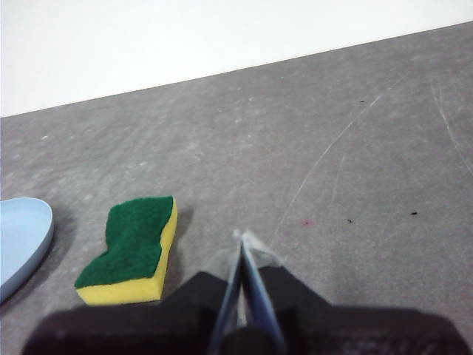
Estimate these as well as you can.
Would the plate at pixel (21, 241) be cut away before the middle if you cropped the photo bit by bit from its right side?
no
Is the pixel column number of the sponge at pixel (133, 247) higher than that of the image's centre column?
no
Do you agree or disagree: the gripper isn't to the left of the sponge at pixel (133, 247) in the wrist camera image.
agree
